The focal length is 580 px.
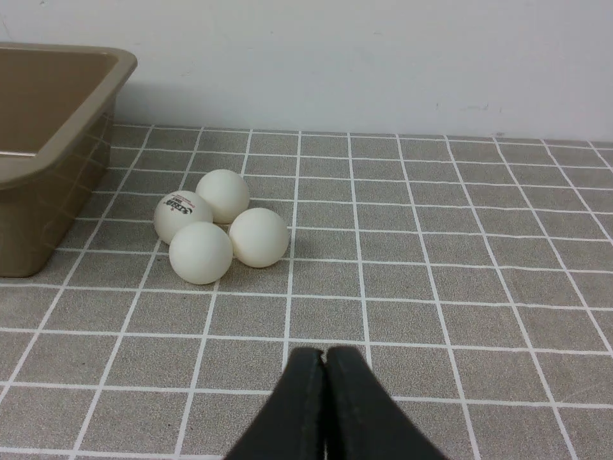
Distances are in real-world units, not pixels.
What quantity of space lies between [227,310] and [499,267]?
195 mm

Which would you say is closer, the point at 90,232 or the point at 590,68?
the point at 90,232

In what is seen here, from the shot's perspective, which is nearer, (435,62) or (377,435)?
(377,435)

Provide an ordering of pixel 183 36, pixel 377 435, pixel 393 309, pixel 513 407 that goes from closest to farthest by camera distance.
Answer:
pixel 377 435
pixel 513 407
pixel 393 309
pixel 183 36

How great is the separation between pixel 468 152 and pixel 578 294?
0.682 ft

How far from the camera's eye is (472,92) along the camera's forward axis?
22.07 inches

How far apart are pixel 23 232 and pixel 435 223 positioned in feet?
0.960

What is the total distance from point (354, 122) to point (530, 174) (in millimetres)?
174

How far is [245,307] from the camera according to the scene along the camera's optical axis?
0.368m

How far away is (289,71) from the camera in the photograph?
21.63 inches

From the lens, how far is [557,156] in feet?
1.833

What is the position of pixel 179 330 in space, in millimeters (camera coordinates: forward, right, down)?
(348, -76, 61)

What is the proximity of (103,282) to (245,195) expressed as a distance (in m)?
0.119

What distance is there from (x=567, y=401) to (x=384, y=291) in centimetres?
12.6

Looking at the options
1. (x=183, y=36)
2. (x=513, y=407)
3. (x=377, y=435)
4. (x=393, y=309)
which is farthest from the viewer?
(x=183, y=36)

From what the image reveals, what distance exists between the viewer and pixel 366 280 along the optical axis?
39.5 centimetres

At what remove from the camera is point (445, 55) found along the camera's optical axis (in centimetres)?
53.8

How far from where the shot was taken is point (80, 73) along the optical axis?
19.06 inches

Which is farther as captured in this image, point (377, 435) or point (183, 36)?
point (183, 36)

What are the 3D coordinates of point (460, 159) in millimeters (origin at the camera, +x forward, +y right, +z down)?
(549, 145, -67)

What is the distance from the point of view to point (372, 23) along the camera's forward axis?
52.0 cm

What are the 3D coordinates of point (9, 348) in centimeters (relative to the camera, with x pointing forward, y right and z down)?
(33.2, -17.0, 6.8)

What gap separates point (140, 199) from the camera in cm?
47.0
